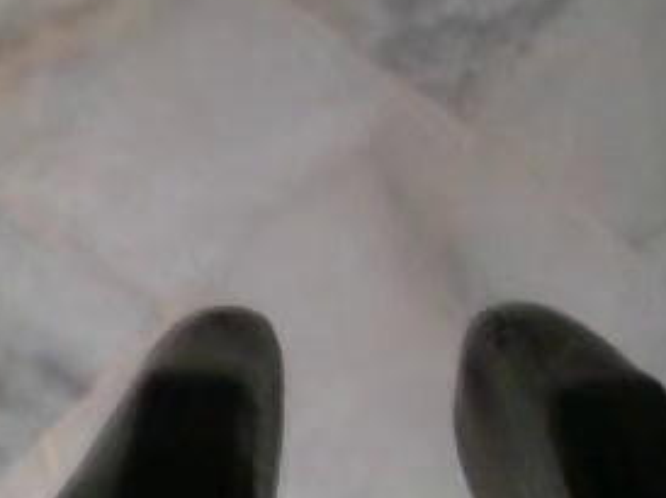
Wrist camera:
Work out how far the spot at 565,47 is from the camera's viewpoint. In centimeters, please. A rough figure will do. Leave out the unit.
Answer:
68
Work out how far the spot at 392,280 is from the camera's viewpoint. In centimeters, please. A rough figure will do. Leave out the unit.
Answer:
68
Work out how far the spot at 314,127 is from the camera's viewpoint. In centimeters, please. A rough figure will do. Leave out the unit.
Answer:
69
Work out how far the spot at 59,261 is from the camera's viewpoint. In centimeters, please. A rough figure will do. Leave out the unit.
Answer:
69
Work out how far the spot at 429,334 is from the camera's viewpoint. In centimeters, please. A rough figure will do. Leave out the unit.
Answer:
67
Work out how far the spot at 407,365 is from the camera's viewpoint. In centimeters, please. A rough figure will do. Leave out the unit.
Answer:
67
